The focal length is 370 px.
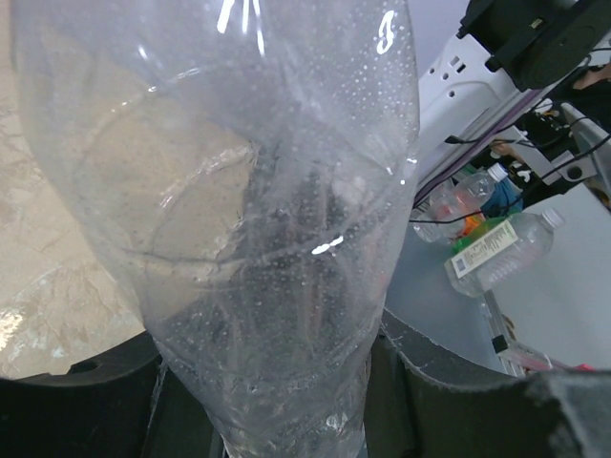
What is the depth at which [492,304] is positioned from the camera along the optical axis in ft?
2.67

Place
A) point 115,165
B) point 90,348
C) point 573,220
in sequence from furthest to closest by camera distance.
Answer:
point 573,220, point 90,348, point 115,165

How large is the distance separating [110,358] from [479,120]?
676 millimetres

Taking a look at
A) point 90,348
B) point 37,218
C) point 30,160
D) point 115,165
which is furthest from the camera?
point 30,160

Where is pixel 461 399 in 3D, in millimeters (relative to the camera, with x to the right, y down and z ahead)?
(17, 19, 43)

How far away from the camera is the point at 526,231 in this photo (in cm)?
67.3

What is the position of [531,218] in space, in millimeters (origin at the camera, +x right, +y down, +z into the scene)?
(408, -26, 686)

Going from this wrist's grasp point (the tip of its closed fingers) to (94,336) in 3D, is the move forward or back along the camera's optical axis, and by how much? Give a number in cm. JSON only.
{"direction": "forward", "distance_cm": 17.7}

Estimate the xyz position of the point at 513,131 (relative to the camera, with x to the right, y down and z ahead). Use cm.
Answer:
(37.3, -18.7, 68.4)

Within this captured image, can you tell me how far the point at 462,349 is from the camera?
65.1cm

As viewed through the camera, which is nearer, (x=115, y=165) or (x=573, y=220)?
(x=115, y=165)

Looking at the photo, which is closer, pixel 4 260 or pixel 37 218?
pixel 4 260

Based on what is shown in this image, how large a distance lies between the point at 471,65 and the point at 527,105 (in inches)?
14.36

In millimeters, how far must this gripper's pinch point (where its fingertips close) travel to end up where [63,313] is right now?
275

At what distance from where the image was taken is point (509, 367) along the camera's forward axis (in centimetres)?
70.6

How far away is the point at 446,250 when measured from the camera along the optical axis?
0.86m

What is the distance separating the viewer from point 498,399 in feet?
0.13

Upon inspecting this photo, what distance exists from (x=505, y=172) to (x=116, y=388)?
2.541 ft

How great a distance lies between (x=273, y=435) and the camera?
0.07 metres

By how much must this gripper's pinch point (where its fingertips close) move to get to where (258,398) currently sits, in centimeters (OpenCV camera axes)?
(-0.1, 0.4, -8.5)

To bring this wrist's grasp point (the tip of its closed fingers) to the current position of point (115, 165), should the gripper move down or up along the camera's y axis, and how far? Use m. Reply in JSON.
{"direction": "up", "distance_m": 0.063}

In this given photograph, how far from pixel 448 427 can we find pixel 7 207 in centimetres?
43.0

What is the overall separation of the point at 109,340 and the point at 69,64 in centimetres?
22.8

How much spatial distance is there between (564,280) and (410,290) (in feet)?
4.54

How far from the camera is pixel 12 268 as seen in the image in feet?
1.05

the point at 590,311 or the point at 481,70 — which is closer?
the point at 481,70

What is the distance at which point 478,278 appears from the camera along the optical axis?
74.5 centimetres
